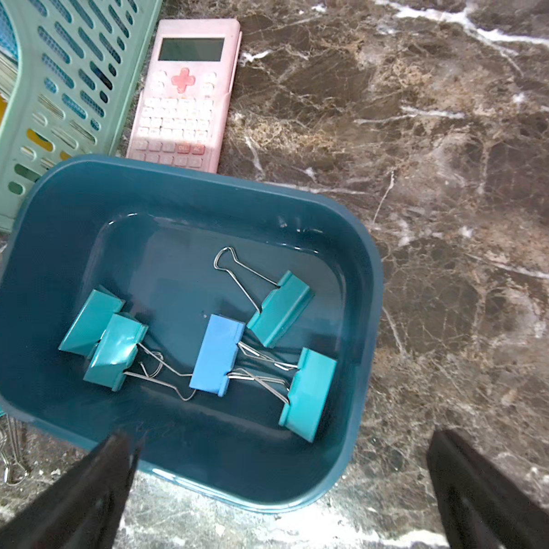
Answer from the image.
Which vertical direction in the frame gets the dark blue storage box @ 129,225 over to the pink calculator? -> up
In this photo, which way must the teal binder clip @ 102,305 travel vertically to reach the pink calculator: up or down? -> up
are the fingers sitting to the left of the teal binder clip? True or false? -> false
